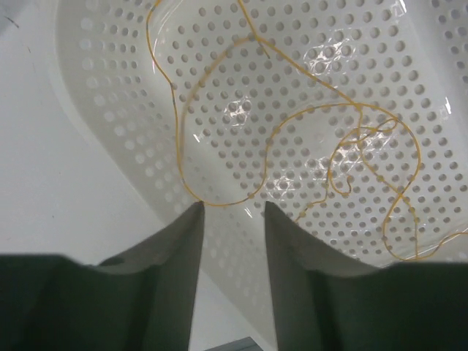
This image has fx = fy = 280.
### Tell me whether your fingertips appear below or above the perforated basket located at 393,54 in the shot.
below

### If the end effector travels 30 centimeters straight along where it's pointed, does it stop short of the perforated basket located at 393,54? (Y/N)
N

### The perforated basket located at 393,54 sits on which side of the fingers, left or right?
right

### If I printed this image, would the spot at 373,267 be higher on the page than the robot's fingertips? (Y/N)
N

